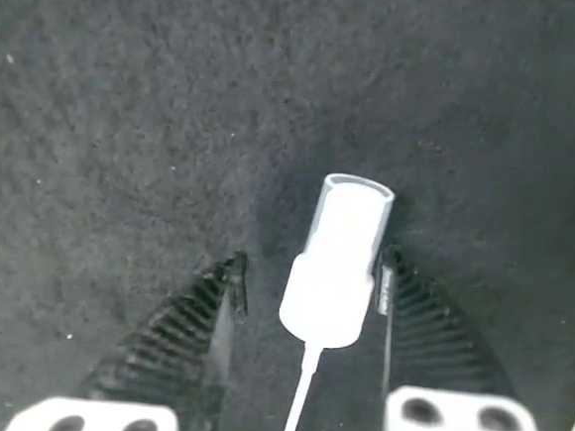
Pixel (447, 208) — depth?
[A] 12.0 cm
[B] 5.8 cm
A
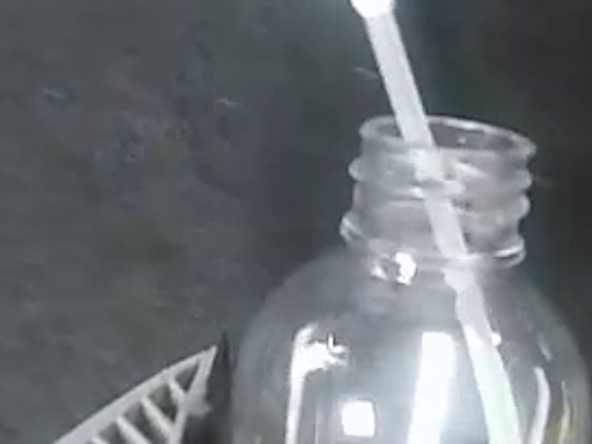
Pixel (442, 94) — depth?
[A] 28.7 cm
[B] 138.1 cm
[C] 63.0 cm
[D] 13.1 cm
D
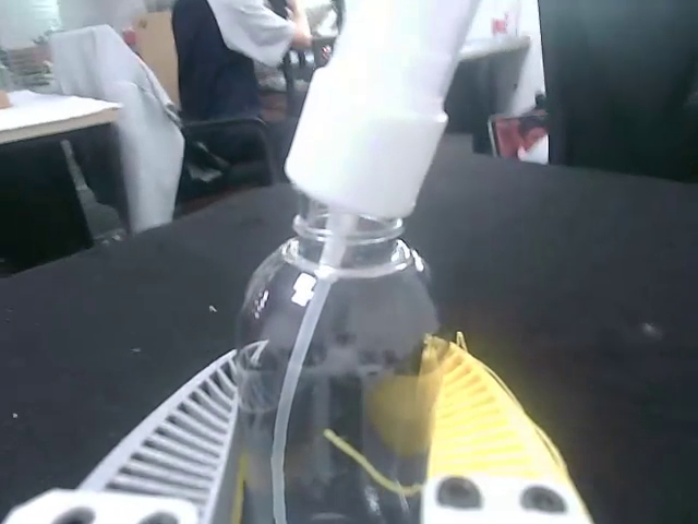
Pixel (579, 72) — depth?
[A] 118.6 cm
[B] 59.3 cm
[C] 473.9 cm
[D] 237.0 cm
B
